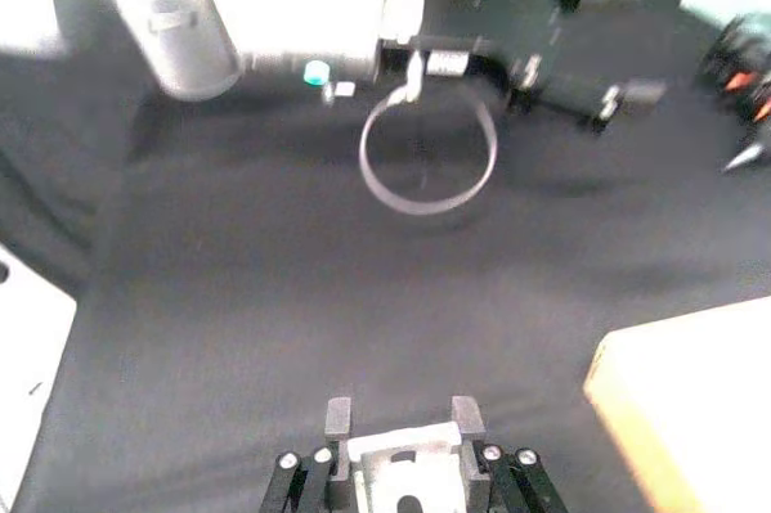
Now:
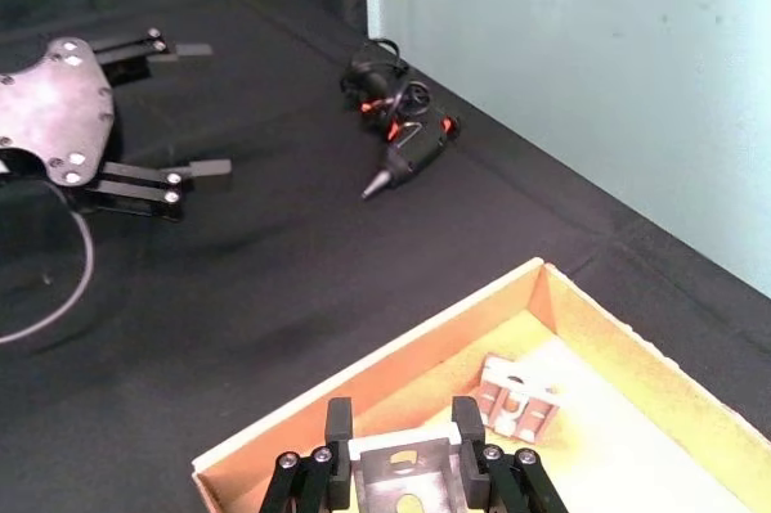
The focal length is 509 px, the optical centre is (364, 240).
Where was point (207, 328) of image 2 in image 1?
[567, 250]
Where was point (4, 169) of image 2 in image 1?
[462, 69]
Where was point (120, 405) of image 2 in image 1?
[492, 290]
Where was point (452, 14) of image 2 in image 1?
out of view
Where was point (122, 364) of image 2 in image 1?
[492, 260]
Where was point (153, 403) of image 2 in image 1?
[522, 296]
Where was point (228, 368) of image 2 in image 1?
[590, 286]
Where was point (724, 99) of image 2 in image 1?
out of view
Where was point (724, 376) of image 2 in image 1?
out of view
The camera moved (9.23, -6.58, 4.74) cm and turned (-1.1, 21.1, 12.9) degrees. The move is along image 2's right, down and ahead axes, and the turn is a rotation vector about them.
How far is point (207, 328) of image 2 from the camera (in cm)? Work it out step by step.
Same point in image 1: (567, 250)
Lens distortion: small
Corrected for the turn = (567, 250) rotated by (1.1, -21.1, -12.9) degrees = (368, 218)
Disparity in x = 368 - 207 = 161 px
Pixels from centre = 368 - 364 = 4 px
Depth = (focal length * move right - pixels from centre * move ahead) / disparity = (509 * 9.23 - 4 * 4.74) / 161 = (4698.07 - 18.96) / 161 = 4679.11 / 161 = 29.1 cm
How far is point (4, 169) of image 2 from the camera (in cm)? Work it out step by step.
Same point in image 1: (462, 69)
Lens distortion: small
Corrected for the turn = (462, 69) rotated by (1.1, -21.1, -12.9) degrees = (231, 60)
Disparity in x = 231 - 4 = 227 px
Pixels from centre = 231 - 364 = -133 px
Depth = (focal length * move right - pixels from centre * move ahead) / disparity = (509 * 9.23 - (-133) * 4.74) / 227 = (4698.07 - (-630.42)) / 227 = 5328.49 / 227 = 23.5 cm
